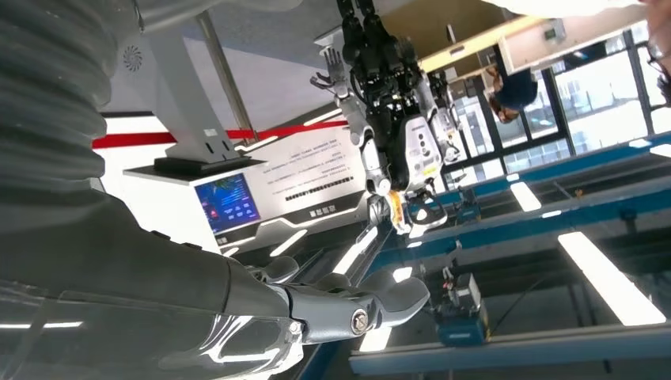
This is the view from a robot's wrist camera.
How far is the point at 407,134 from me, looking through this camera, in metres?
1.875 metres.
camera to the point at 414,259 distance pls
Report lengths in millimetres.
4405 millimetres.
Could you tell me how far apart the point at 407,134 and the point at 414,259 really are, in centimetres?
285.6 centimetres.
